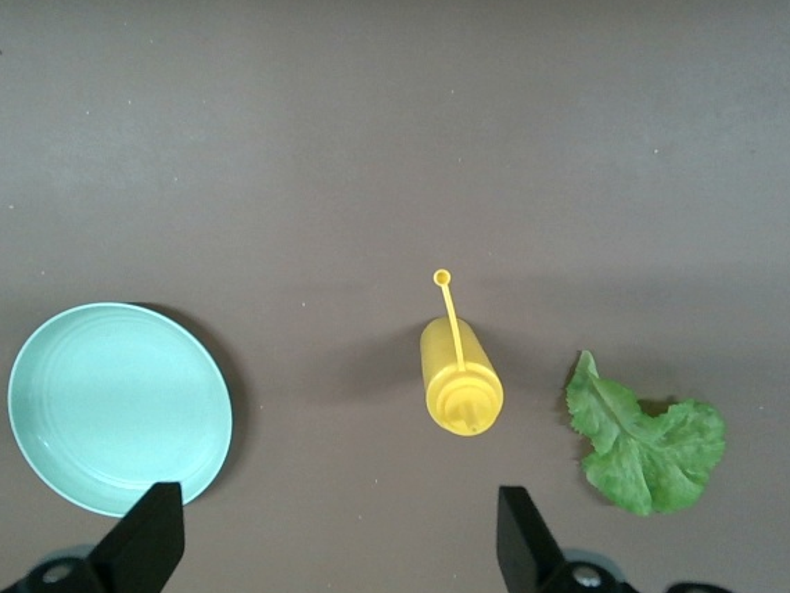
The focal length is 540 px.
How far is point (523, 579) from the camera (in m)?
0.12
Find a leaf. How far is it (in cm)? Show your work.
Location: (652, 463)
Opposite edges: (571, 414), (709, 475)
Apparent span = √((709 - 571)² + (475 - 414)²) = 151 px
Physical span ≈ 13.4 cm
Depth = focal length × physical span / apparent span = 540 × 13.4 / 151 = 47.9 cm
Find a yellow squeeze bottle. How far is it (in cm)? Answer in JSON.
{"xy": [462, 383], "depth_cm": 32.1}
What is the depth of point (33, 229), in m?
0.46
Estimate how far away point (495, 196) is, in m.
0.44
